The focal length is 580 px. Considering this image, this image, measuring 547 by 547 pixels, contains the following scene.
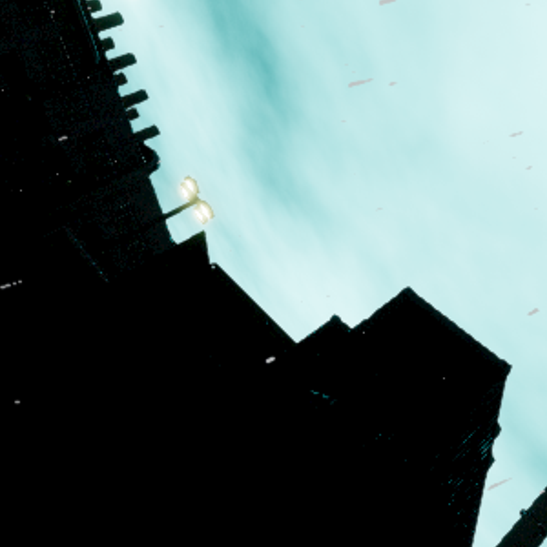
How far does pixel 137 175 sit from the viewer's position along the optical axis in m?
52.4

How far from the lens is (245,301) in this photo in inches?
416

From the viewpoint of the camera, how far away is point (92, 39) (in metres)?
44.1

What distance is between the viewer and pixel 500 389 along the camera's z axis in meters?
10.2

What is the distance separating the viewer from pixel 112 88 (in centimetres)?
4855
